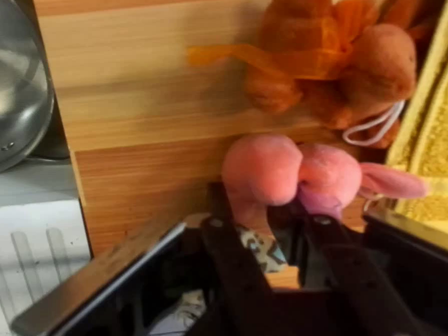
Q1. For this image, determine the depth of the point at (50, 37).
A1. 14.8 centimetres.

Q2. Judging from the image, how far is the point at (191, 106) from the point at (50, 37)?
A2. 6.6 centimetres.

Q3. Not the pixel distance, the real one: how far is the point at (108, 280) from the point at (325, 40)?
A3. 11.2 centimetres.

